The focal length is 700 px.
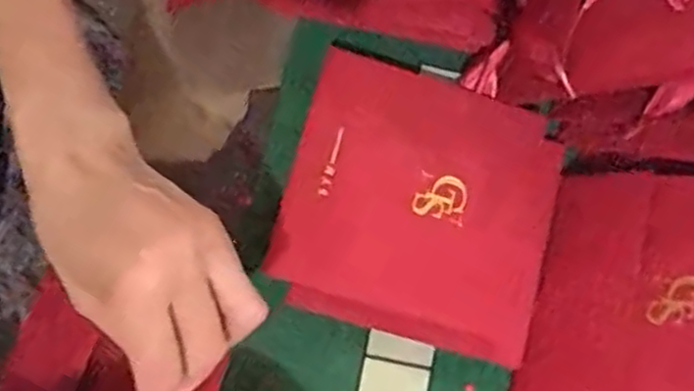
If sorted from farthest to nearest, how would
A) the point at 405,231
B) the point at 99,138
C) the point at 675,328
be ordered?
the point at 405,231 → the point at 675,328 → the point at 99,138

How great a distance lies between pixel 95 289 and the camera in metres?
0.290

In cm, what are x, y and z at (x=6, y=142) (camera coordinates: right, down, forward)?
(-23.4, -3.6, 47.7)

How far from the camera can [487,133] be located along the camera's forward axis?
1.367 ft

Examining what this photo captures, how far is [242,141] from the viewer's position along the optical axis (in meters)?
0.424

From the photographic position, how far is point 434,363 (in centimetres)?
40.7

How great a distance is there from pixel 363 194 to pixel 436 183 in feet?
0.144

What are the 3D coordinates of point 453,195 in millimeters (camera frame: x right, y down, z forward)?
(62, 0, 405)

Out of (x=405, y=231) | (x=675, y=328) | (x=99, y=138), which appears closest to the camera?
(x=99, y=138)

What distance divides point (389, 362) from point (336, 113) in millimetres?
148

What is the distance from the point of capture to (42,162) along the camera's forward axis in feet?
0.999

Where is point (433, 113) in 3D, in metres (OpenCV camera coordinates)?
(0.052, -0.049, 0.416)

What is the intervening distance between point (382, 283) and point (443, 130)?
0.098 meters

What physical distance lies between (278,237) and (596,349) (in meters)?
0.184

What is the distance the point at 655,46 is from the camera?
39.1cm

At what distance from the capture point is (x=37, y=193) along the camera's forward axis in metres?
0.302

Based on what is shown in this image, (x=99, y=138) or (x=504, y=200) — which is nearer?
(x=99, y=138)

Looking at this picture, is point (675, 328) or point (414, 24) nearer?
point (675, 328)

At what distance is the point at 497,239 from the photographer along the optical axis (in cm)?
40.4

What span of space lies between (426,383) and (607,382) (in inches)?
3.87

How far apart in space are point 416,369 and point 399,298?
0.048m

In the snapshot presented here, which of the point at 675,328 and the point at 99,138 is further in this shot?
the point at 675,328

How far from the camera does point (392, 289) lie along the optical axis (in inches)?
15.32
